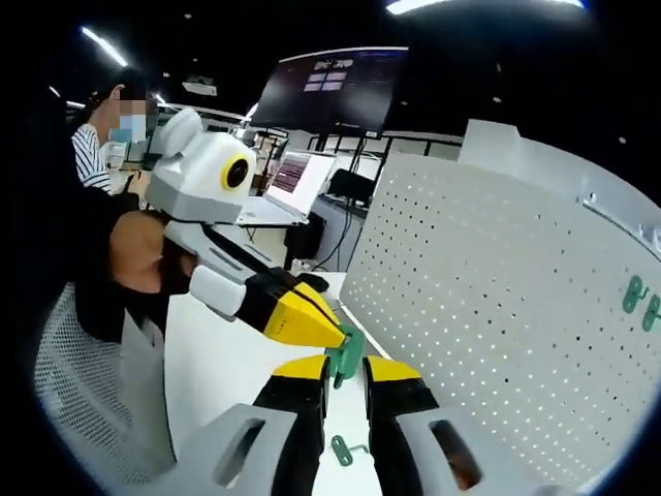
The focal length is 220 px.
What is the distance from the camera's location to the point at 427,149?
3.46 metres

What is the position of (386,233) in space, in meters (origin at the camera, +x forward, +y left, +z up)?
(0.412, -0.084, 0.039)

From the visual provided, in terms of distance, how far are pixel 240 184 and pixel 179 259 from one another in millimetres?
72

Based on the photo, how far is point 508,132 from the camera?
1.81m

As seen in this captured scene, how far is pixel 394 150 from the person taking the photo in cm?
420.4

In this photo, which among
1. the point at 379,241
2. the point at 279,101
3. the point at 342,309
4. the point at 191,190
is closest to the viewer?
the point at 191,190

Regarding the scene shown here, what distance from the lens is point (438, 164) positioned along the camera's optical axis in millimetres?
322

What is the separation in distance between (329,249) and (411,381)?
2622 millimetres

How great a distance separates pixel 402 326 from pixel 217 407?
1.041 feet

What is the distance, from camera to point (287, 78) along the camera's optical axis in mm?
642

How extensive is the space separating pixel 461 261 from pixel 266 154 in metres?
4.49

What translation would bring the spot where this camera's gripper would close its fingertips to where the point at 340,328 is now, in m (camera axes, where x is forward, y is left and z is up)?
(0.004, 0.013, 0.009)

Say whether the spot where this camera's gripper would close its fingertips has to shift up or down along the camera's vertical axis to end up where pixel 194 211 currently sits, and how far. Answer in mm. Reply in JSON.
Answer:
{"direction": "up", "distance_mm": 82}

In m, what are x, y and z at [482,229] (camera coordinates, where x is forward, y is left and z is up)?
(0.258, -0.194, 0.033)

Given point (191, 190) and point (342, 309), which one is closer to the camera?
point (191, 190)

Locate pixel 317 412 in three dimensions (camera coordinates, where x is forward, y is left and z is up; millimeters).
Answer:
(52, 8, -48)

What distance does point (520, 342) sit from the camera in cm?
19.3

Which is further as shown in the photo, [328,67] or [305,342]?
[328,67]

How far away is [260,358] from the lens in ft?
0.95

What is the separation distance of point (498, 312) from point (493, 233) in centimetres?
10.7

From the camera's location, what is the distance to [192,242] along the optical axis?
0.10 metres

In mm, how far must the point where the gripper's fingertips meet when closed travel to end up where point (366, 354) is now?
281

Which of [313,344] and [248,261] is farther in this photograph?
[248,261]

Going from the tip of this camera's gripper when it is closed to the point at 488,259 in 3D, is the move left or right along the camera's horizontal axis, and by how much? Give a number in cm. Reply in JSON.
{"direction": "right", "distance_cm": 18.5}

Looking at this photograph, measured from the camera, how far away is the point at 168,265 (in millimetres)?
105

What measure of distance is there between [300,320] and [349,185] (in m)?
2.96

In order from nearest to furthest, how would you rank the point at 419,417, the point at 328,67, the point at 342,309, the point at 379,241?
the point at 419,417 < the point at 379,241 < the point at 342,309 < the point at 328,67
